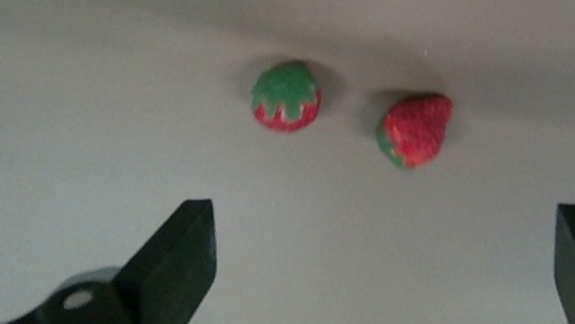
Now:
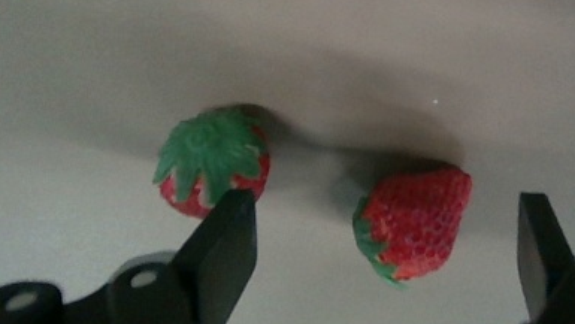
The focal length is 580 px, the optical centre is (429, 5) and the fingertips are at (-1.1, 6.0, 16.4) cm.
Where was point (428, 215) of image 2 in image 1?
[424, 126]
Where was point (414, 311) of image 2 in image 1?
[419, 189]
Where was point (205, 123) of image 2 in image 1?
[280, 72]
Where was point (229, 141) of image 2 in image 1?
[296, 82]
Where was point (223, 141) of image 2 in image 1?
[292, 82]
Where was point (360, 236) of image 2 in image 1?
[380, 140]
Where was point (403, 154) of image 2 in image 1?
[406, 86]
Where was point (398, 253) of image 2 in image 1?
[405, 150]
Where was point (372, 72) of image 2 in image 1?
[383, 36]
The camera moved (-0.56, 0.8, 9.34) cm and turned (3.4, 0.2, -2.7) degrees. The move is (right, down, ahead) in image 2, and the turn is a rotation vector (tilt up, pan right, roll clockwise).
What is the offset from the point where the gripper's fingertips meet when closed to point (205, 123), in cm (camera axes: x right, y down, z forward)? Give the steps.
In image 1: (280, 72)
Lens distortion: small
With the camera's turn undone = (280, 72) rotated by (-3.4, -0.2, 2.7) degrees = (273, 100)
Shift in x = 273 - 205 = 68 px
Pixels from centre = 273 - 429 = -156 px
Depth = (focal length * move right - pixels from centre * move ahead) / shift = (580 * (-0.56) - (-156) * 9.34) / 68 = (-324.8 - (-1457.04)) / 68 = 1132.24 / 68 = 16.7 cm
Right of the camera = (x - centre x) * depth / focal length = (205 - 429) * 16.7 / 580 = -6.4 cm
Down from the camera = (y - centre y) * depth / focal length = (123 - 5) * 16.7 / 580 = 3.4 cm
Offset = (right, down, depth) - fingertips = (-6.4, 3.4, 16.7) - (-1.1, 6.0, 16.4) = (-5.3, -2.6, 0.3) cm
Would the fingertips close on that exact spot? no
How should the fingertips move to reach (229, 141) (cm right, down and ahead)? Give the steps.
In image 1: (296, 82)
Lens distortion: small
With the camera's turn undone = (296, 82) rotated by (-3.4, -0.2, 2.7) degrees = (288, 111)
Shift in x = 288 - 229 = 59 px
Pixels from centre = 288 - 429 = -141 px
Depth = (focal length * move right - pixels from centre * move ahead) / shift = (580 * (-0.56) - (-141) * 9.34) / 59 = (-324.8 - (-1316.94)) / 59 = 992.14 / 59 = 16.8 cm
Right of the camera = (x - centre x) * depth / focal length = (229 - 429) * 16.8 / 580 = -5.8 cm
Down from the camera = (y - centre y) * depth / focal length = (141 - 5) * 16.8 / 580 = 3.9 cm
Offset = (right, down, depth) - fingertips = (-5.8, 3.9, 16.8) - (-1.1, 6.0, 16.4) = (-4.7, -2.1, 0.4) cm
Would the fingertips close on that exact spot? no
